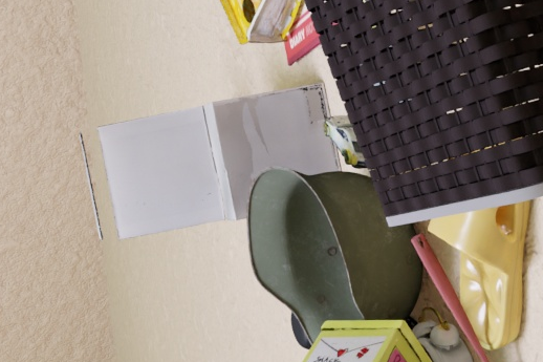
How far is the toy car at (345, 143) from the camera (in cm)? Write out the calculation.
Edge pixels: (331, 117), (365, 169)
Physical span across the view: about 7.9 cm
Apparent span = sqrt((365 - 331)^2 + (169 - 117)^2) = 62 px
Focal length: about 960 px
Distance from the camera = focal length * physical span / apparent span = 960 * 7.9 / 62 = 122.3 cm
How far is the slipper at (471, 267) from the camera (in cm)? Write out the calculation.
Edge pixels: (485, 209), (486, 350)
Physical span across the view: about 14.3 cm
Apparent span = sqrt((486 - 485)^2 + (350 - 209)^2) = 141 px
Distance from the camera = focal length * physical span / apparent span = 960 * 14.3 / 141 = 97.4 cm
